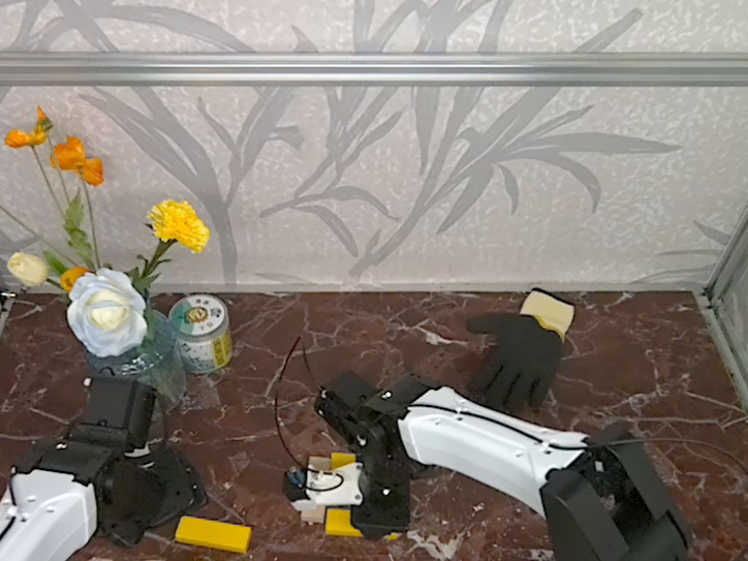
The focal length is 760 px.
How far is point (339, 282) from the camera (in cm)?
126.7
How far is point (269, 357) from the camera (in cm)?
115.2
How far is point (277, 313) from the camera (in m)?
1.21
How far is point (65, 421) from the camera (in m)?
1.08
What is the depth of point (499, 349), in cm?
115.4
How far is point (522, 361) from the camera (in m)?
1.13
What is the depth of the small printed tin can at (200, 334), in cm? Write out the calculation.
True size ≈ 12.3 cm
Edges: (200, 291), (200, 376)
Size in pixels = 376 - 291 = 85 px
Distance = focal length · true size / size in pixels = 760 · 12.3 / 85 = 110.0 cm
